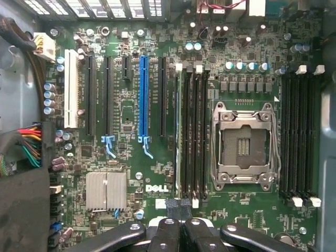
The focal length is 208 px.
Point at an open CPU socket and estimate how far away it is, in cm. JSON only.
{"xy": [244, 144], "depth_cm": 24.2}
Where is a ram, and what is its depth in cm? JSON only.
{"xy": [178, 132], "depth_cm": 23.3}
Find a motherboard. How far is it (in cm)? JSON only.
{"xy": [132, 105], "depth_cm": 24.2}
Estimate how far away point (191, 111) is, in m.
0.240
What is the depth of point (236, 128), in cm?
23.4
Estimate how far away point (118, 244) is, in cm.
7.9
